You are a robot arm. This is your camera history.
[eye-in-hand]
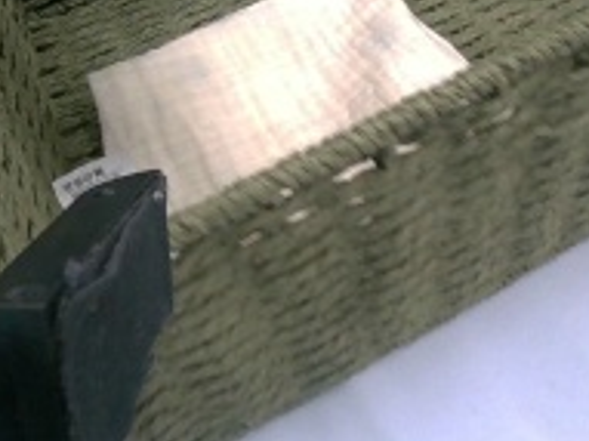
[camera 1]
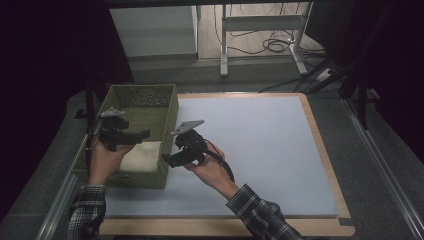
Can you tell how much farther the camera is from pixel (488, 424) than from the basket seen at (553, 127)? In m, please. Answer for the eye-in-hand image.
Roughly 0.050 metres.
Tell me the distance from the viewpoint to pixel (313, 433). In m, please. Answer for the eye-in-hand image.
Depth: 0.223 metres.
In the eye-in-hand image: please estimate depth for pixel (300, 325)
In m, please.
Around 0.183 metres.
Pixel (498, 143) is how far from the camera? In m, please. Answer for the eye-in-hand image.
0.157 metres from the camera.
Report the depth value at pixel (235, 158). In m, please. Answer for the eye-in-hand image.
0.263 metres.
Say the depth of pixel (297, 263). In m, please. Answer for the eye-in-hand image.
Estimated at 0.157 metres.
